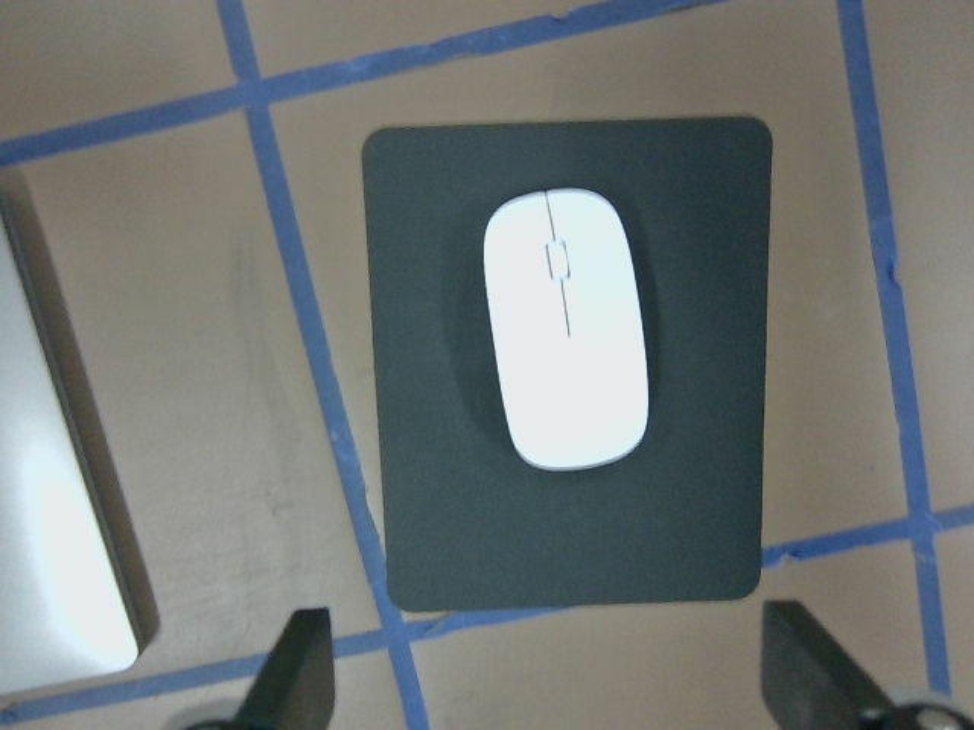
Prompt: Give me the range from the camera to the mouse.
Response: About 10.6 inches.

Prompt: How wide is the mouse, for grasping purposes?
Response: About 2.3 inches.

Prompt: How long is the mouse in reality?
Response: About 4.4 inches.

